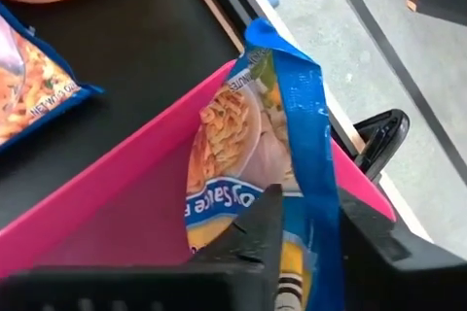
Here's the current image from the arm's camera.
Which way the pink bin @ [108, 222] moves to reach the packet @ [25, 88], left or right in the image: left.
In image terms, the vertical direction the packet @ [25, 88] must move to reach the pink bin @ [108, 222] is down.
